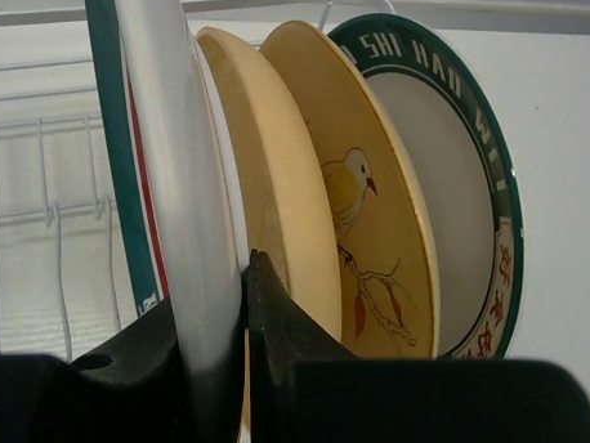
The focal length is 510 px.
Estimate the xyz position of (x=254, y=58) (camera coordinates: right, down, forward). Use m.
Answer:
(-0.015, -0.059, 0.181)

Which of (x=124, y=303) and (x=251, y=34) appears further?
(x=251, y=34)

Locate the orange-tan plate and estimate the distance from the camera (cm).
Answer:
[282, 209], 15.2 cm

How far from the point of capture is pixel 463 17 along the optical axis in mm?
460

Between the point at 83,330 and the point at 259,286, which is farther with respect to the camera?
the point at 83,330

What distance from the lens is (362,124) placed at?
17.9 cm

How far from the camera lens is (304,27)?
210 millimetres

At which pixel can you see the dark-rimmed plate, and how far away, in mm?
[482, 222], 194 mm

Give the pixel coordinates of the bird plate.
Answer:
(366, 196)

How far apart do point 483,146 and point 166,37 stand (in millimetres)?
135

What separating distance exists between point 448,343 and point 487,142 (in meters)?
0.08

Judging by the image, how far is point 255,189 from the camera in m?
0.16

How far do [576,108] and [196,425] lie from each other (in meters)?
0.47

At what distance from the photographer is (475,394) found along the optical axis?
3.4cm

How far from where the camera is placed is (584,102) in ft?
1.52

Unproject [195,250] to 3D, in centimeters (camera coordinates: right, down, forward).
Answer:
(-1.8, 0.5, 9.1)

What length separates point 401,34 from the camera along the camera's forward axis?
21.7 cm

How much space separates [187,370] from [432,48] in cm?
16.8

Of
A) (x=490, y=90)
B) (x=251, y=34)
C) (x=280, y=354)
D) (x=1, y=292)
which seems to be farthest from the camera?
(x=490, y=90)

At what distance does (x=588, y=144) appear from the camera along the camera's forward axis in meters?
0.45
